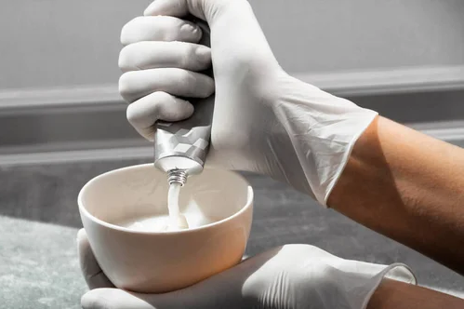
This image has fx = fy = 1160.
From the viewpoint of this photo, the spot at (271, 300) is 78.9cm away.
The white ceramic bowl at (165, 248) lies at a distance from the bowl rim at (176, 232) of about 1.4cm.
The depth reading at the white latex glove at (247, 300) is 79.5cm.
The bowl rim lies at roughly 75.0cm from the camera.
